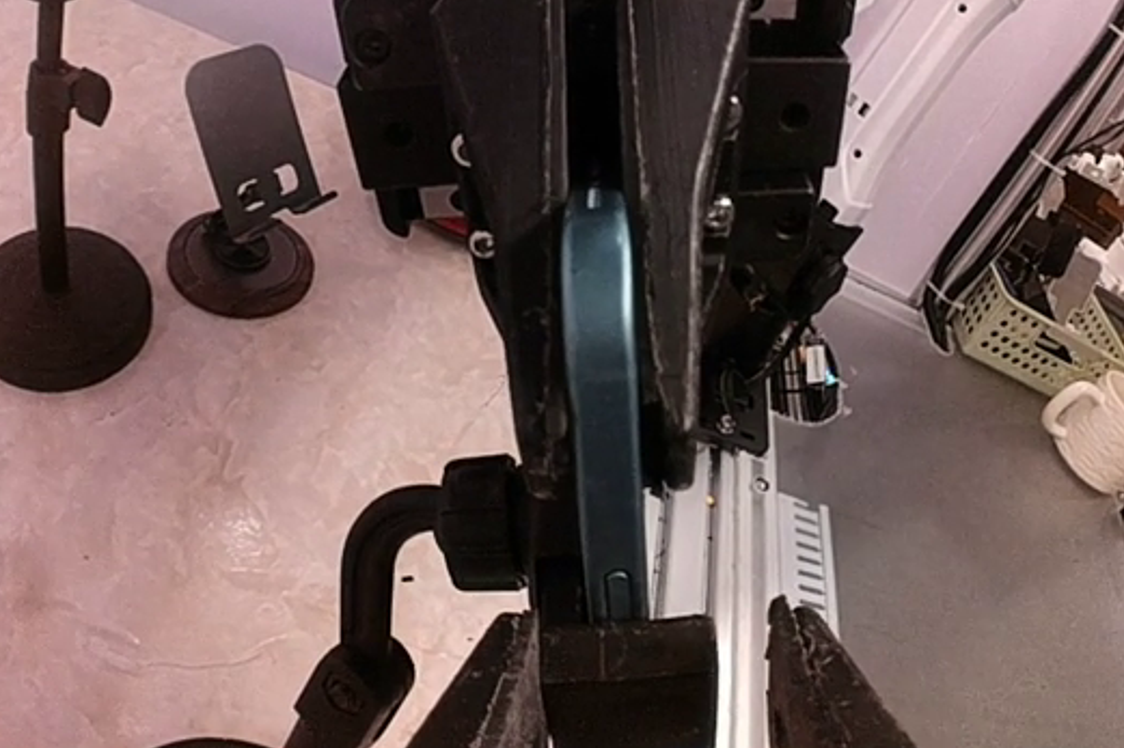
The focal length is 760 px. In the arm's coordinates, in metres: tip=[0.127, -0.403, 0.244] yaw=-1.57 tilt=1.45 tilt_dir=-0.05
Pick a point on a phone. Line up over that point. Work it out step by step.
Phone: at (600, 371)
Going straight down, the gripper lands at: (656, 641)
Offset right in the picture ≈ -0.022 m
Offset up in the picture ≈ 0.012 m
Picture right, in the arm's axes = (cos(yaw), sin(yaw)) = (cos(-1.57), sin(-1.57)) = (0.001, -1.000)
Picture up, in the arm's axes = (-sin(yaw), cos(yaw)) = (1.000, 0.001)
Move = offset right × picture right + offset up × picture up = -0.022 × (0.001, -1.000) + 0.012 × (1.000, 0.001) = (0.012, 0.022) m
Target = tip + move = (0.127, -0.403) + (0.012, 0.022) = (0.139, -0.381) m
Length of the move = √(0.012² + 0.022²) = 0.025 m
Lined up before the move (within 0.02 m)? 0.025 ≥ 0.02, so no
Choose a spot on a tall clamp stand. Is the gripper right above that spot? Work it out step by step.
Tall clamp stand: at (48, 70)
Going straight down, the gripper lands at: (656, 641)
Offset right in the picture ≈ -0.244 m
Offset up in the picture ≈ 0.201 m
Picture right, in the arm's axes = (cos(yaw), sin(yaw)) = (cos(-1.57), sin(-1.57)) = (0.001, -1.000)
Picture up, in the arm's axes = (-sin(yaw), cos(yaw)) = (1.000, 0.001)
Move = offset right × picture right + offset up × picture up = -0.244 × (0.001, -1.000) + 0.201 × (1.000, 0.001) = (0.201, 0.244) m
Target = tip + move = (0.127, -0.403) + (0.201, 0.244) = (0.328, -0.159) m
Length of the move = √(0.201² + 0.244²) = 0.316 m
Lined up (within 0.02 m)? 0.316 ≥ 0.02, so no
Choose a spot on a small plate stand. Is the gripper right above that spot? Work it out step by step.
Small plate stand: at (247, 156)
Going straight down, the gripper lands at: (656, 641)
Offset right in the picture ≈ -0.173 m
Offset up in the picture ≈ 0.289 m
Picture right, in the arm's axes = (cos(yaw), sin(yaw)) = (cos(-1.57), sin(-1.57)) = (0.001, -1.000)
Picture up, in the arm's axes = (-sin(yaw), cos(yaw)) = (1.000, 0.001)
Move = offset right × picture right + offset up × picture up = -0.173 × (0.001, -1.000) + 0.289 × (1.000, 0.001) = (0.289, 0.173) m
Target = tip + move = (0.127, -0.403) + (0.289, 0.173) = (0.416, -0.230) m
Length of the move = √(0.289² + 0.173²) = 0.337 m
Lined up (within 0.02 m)? 0.337 ≥ 0.02, so no
